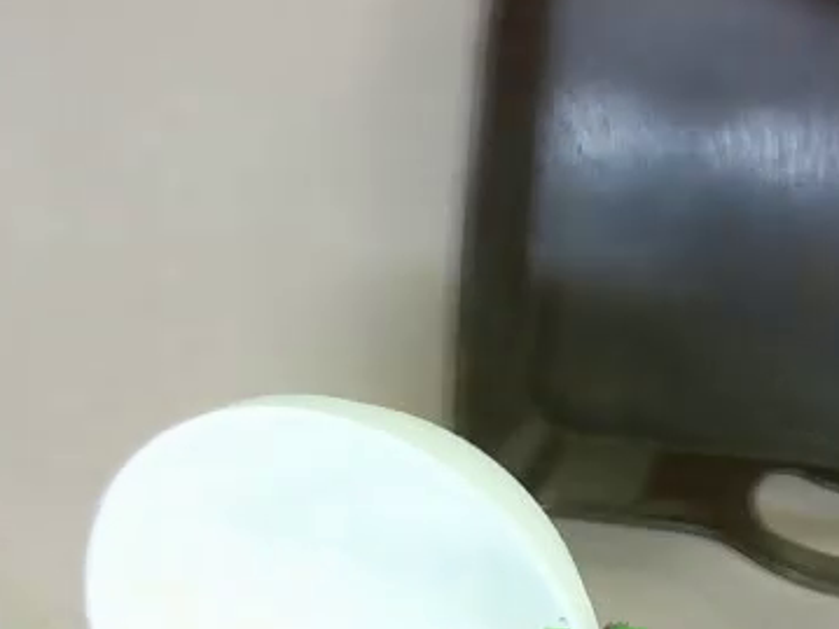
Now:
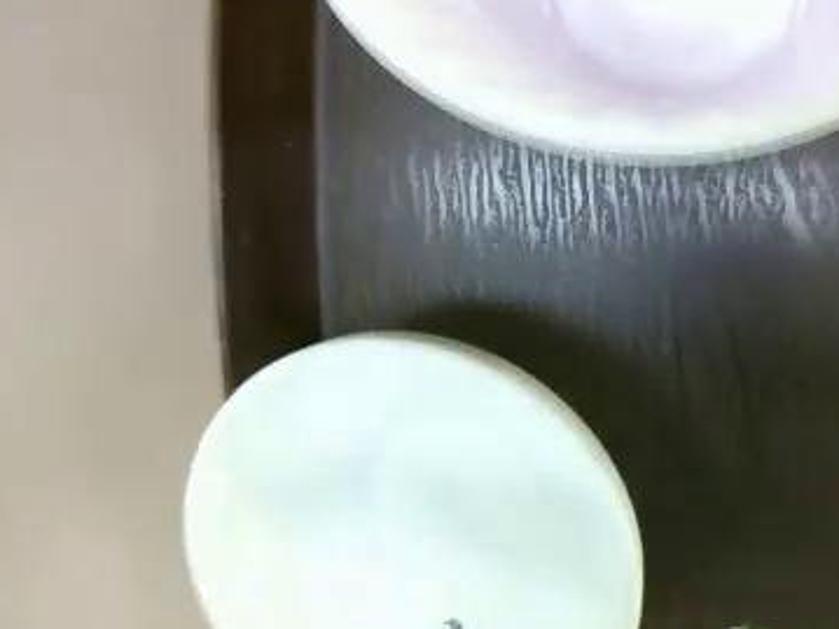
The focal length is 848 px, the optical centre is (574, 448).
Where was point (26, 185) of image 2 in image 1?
[218, 19]
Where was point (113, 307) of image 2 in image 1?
[305, 137]
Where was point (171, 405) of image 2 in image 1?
[358, 232]
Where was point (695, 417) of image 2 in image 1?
out of view
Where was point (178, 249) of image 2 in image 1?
[386, 84]
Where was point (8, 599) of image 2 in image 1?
[128, 443]
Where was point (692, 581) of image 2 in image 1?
[838, 405]
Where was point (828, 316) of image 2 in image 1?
out of view
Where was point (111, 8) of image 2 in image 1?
out of view
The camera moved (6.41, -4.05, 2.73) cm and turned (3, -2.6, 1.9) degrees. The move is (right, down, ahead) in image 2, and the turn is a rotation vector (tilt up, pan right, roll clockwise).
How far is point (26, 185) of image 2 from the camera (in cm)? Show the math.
Same point in image 1: (218, 19)
Lens distortion: too large to triangulate
Depth ≈ 22.2 cm
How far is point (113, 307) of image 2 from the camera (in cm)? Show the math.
Same point in image 1: (305, 137)
Lens distortion: too large to triangulate
Depth ≈ 23.3 cm
